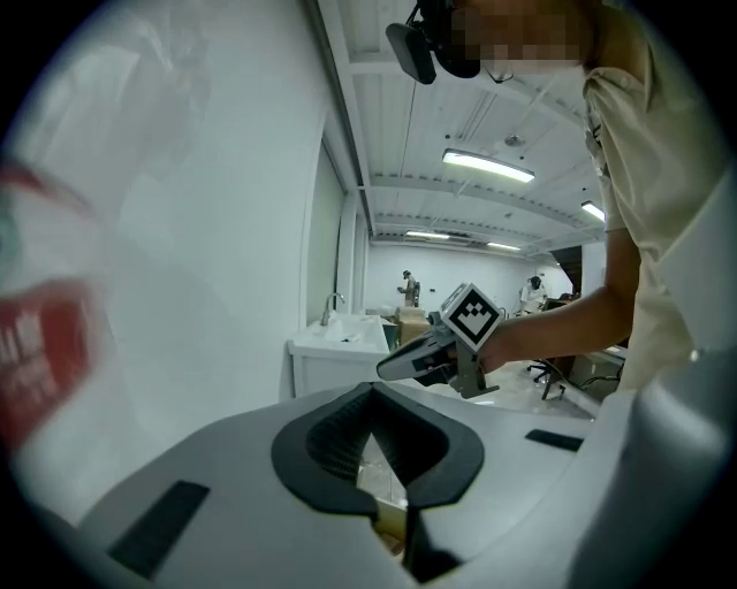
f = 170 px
<question>What's the depth to the surface at <393, 192>?
(A) 178 centimetres
(B) 308 centimetres</question>
<answer>B</answer>
<question>What's the depth to the surface at <492, 194>?
(A) 251 centimetres
(B) 142 centimetres</question>
<answer>A</answer>
<question>What's the depth to the surface at <402, 257>?
(A) 696 centimetres
(B) 462 centimetres
(C) 307 centimetres
(D) 204 centimetres</question>
<answer>B</answer>
<question>What's the depth to the surface at <354, 322>?
(A) 169 centimetres
(B) 96 centimetres</question>
<answer>A</answer>
<question>What's the depth to the surface at <407, 169>?
(A) 518 centimetres
(B) 241 centimetres</question>
<answer>B</answer>
